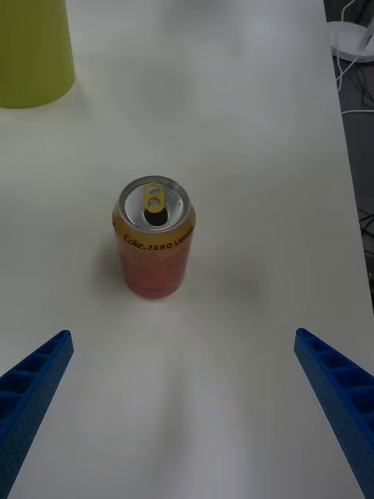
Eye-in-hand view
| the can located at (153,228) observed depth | 9 in |
